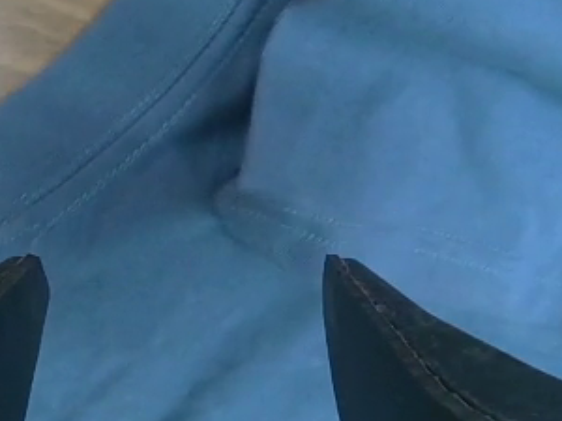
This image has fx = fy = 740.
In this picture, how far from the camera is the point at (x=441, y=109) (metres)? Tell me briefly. Looks like 0.190m.
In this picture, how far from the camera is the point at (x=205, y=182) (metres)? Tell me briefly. Looks like 0.187m.
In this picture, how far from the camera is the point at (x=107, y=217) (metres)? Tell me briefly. Looks like 0.183m.
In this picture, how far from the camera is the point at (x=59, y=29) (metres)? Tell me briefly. Looks like 0.167m.
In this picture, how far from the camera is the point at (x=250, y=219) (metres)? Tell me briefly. Looks like 0.191m.
